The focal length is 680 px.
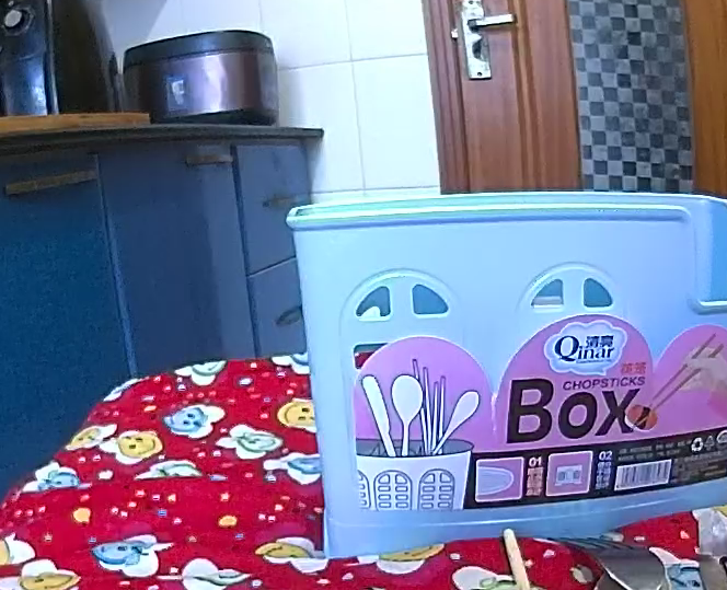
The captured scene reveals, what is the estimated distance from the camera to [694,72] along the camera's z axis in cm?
126.5

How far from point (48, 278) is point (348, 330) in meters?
0.561

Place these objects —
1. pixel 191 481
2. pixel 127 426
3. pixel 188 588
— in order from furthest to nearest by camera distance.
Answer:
1. pixel 127 426
2. pixel 191 481
3. pixel 188 588

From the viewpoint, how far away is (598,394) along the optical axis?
23.8 cm

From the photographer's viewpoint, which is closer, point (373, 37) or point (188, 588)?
point (188, 588)

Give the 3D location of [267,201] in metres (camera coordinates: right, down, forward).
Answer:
(-0.177, -0.180, 1.274)

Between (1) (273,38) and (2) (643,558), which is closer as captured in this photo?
(2) (643,558)

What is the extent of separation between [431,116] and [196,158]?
2.020 feet

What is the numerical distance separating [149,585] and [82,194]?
0.619m

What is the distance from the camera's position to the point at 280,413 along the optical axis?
41.9 centimetres

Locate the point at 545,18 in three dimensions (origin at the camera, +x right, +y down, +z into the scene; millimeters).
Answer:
(385, -597, 1312)

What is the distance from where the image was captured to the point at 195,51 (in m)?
1.217

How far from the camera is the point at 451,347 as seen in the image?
23.3cm

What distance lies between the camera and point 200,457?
0.369 metres

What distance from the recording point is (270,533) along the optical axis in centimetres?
28.5

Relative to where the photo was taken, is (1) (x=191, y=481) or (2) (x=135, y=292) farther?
(2) (x=135, y=292)

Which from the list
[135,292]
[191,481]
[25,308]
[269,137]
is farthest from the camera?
[269,137]

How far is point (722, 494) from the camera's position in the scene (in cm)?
26.0

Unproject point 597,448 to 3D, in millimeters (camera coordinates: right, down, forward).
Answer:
(90, 55, 244)

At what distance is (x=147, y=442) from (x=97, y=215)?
47.2 cm

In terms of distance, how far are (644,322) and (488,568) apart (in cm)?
10.6

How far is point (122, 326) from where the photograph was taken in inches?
32.13

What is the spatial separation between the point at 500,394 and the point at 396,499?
0.189 ft
